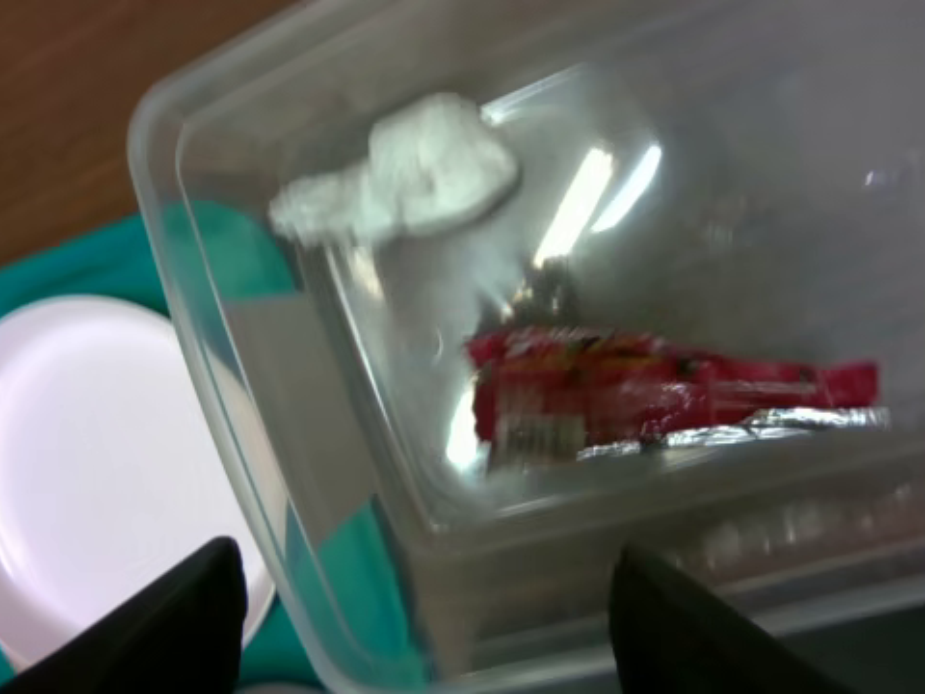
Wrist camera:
As seen from the camera, a string stretched from the gripper to the red wrapper would run in which direction, left or right?
Answer: Right.
Would a rightward sideways sweep of the gripper, in the camera's view, be the direction that could clip the red wrapper?
Answer: Yes.
